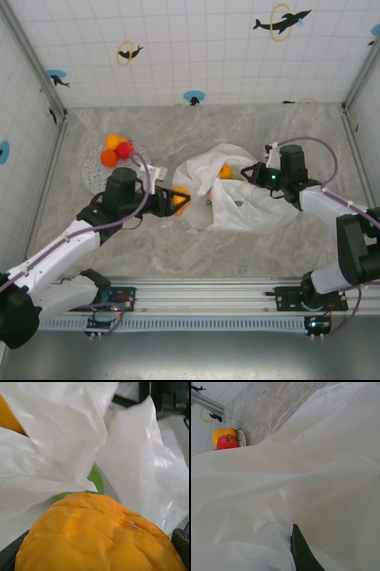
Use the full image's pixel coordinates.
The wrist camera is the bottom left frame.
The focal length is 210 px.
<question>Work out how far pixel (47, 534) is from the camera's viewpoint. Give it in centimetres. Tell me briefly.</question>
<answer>Roughly 7.6 centimeters.</answer>
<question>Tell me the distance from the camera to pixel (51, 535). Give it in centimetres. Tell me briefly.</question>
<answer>7.5 centimeters.</answer>
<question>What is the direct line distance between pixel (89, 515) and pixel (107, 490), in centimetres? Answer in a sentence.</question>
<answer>I'd say 28.8 centimeters.</answer>
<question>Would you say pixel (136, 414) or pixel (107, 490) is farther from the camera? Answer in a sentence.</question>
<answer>That's pixel (107, 490).</answer>
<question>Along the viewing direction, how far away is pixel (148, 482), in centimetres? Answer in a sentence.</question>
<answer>It's roughly 18.5 centimeters from the lens.</answer>
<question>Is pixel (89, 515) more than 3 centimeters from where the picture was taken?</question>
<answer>Yes</answer>
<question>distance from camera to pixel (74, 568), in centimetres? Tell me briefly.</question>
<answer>6.6 centimeters or so.</answer>
